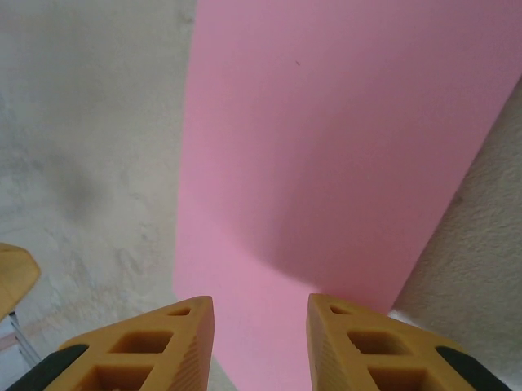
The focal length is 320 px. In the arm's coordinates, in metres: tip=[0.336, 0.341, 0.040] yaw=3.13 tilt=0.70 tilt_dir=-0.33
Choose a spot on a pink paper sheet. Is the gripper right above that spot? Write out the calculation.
Pink paper sheet: at (339, 117)
Where the gripper would land: (306, 275)
Error right in the image ~ 0.010 m
Error up in the image ~ 0.054 m
Image right, in the arm's axes = (cos(yaw), sin(yaw)) = (cos(3.13), sin(3.13)) = (-1.000, 0.012)
Image up, in the arm's axes = (-sin(yaw), cos(yaw)) = (-0.012, -1.000)
Move = error right * image right + error up * image up = 0.010 * (-1.000, 0.012) + 0.054 * (-0.012, -1.000) = (-0.011, -0.054) m
New position = tip + move = (0.336, 0.341) + (-0.011, -0.054) = (0.325, 0.287) m
Length of the move = sqrt((-0.011)**2 + (-0.054)**2) = 0.055 m
Lined up (within 0.02 m)? 0.055 >= 0.02, so no
